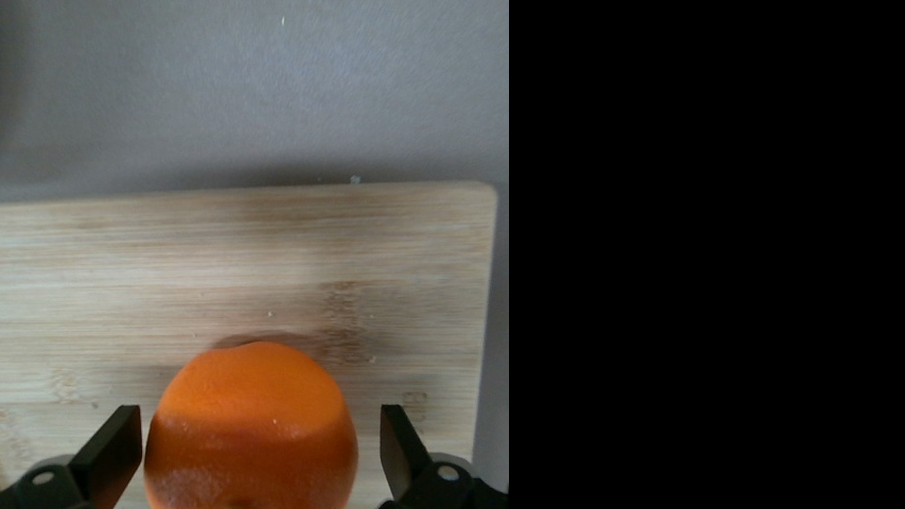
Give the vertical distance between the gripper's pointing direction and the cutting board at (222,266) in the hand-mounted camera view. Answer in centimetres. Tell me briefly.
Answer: Around 6.0cm up, I think.
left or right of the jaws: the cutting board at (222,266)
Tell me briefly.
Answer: The cutting board at (222,266)? left.
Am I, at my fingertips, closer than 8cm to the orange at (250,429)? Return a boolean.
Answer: true
